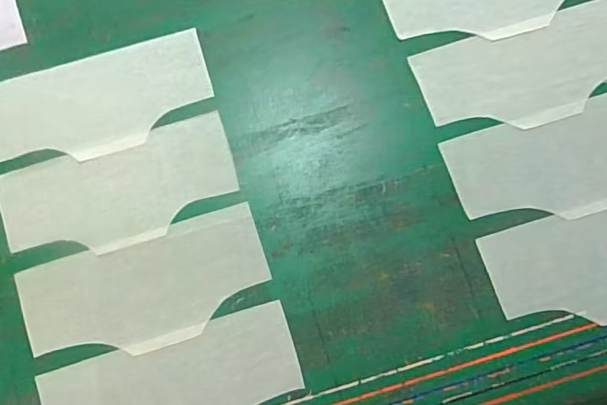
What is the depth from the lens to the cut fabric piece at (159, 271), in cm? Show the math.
Opposite edges: (25, 329), (265, 256)
True span across the view ≈ 28.6 cm
Span in pixels = √((265 − 25)² + (329 − 256)²) = 251 px
Focal length ≈ 510 px
Distance from the camera = focal length × true span ÷ span in pixels = 510 × 28.6 ÷ 251 = 58.1 cm
